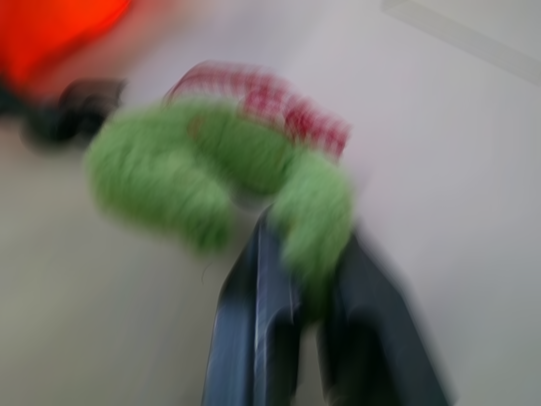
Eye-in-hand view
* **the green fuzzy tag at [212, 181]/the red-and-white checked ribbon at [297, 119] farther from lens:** The red-and-white checked ribbon
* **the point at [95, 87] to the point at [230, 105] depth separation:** 5 cm
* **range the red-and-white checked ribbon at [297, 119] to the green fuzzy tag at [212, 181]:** 4 cm
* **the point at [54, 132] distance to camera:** 12 cm
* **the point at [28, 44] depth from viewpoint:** 13 cm
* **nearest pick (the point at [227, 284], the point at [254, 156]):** The point at [227, 284]
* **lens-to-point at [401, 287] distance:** 6 cm
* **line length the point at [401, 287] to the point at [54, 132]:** 12 cm
